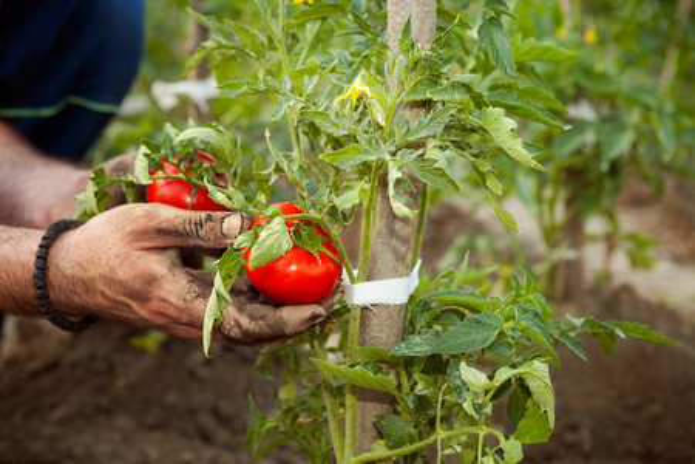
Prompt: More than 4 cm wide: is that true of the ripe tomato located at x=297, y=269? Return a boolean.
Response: True

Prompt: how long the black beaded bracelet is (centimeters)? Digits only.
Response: 7.7

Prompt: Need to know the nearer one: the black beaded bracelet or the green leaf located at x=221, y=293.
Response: green leaf

